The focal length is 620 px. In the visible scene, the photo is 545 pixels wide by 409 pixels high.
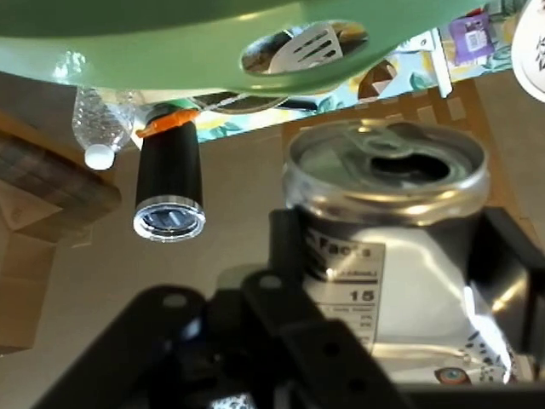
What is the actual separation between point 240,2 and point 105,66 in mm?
59

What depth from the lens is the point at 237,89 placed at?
0.223m

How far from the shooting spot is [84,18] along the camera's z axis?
211mm

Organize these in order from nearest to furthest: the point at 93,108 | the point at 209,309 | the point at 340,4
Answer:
the point at 209,309 < the point at 340,4 < the point at 93,108

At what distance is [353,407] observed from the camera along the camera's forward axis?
0.084 metres

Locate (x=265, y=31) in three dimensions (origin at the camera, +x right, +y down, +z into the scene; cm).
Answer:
(-0.2, -5.6, 20.0)

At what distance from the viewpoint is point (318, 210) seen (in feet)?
0.506

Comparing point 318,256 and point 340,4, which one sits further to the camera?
point 340,4

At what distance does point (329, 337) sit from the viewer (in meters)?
0.100

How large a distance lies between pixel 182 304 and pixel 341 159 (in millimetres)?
67

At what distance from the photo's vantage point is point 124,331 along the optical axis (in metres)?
0.109

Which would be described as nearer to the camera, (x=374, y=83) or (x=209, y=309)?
(x=209, y=309)

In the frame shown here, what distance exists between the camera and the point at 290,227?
15.0 centimetres

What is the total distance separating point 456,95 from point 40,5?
3.183 feet

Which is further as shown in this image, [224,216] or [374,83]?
[224,216]

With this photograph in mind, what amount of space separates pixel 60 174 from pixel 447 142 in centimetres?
148.6

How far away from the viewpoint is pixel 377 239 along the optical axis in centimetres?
15.3

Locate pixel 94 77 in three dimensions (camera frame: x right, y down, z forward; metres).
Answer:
(-0.066, -0.047, 0.229)

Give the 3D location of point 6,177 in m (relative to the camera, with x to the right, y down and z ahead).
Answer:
(-0.648, -0.067, 1.526)

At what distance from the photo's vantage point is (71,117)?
78.50 inches

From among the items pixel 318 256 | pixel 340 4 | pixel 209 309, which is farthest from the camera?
pixel 340 4

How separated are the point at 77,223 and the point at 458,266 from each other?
5.445 ft

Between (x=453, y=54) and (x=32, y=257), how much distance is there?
1170 millimetres
